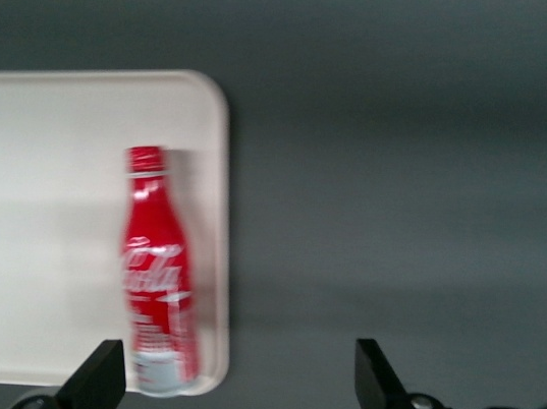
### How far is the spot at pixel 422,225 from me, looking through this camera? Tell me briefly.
Somewhere near 31.9 centimetres.

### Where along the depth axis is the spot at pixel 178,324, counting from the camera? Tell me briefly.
28.9 centimetres, roughly.

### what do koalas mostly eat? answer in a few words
eucalyptus leaves

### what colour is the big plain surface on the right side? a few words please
dark grey

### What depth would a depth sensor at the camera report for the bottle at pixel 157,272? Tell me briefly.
Looks like 28.1 centimetres.

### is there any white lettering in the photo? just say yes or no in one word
yes

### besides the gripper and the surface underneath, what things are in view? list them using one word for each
bottle, tray

